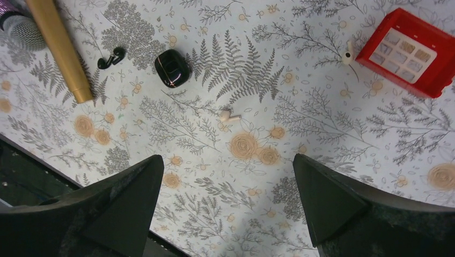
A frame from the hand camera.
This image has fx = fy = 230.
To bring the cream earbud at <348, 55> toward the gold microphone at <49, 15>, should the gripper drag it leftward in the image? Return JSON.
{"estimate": "yes"}

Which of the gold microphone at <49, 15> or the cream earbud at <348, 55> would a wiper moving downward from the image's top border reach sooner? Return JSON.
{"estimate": "the gold microphone"}

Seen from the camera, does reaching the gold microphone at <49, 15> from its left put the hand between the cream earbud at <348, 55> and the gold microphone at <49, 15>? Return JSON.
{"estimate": "no"}

